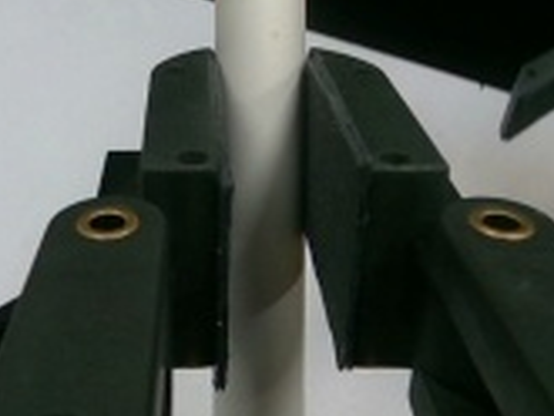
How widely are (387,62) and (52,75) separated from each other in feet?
0.68

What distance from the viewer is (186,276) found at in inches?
3.09

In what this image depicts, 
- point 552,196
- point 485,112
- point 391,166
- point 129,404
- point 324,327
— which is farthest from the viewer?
point 485,112

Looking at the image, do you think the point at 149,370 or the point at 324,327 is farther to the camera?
the point at 324,327

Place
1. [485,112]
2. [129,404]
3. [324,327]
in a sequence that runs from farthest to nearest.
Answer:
1. [485,112]
2. [324,327]
3. [129,404]

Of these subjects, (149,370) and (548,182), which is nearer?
(149,370)

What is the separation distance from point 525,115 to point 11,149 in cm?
24.1

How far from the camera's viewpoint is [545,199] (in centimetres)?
39.0

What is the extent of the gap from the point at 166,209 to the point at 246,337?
0.03 metres

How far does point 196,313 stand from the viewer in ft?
0.26

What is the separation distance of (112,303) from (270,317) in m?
0.04

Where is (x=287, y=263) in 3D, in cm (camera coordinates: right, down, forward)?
(0.1, 0.7, 10.1)

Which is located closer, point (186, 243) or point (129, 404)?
point (129, 404)

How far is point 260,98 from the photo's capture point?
3.73 inches

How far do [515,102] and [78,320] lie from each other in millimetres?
210

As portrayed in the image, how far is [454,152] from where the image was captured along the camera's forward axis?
40.5 centimetres

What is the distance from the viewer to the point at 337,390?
0.959 ft

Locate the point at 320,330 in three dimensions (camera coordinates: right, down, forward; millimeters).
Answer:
(17, 50, 312)

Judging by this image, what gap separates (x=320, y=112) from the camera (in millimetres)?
90

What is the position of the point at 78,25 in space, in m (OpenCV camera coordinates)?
(-0.124, -0.114, 0.440)

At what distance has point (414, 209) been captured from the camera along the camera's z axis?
0.255 ft

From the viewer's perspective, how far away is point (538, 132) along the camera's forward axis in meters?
0.43
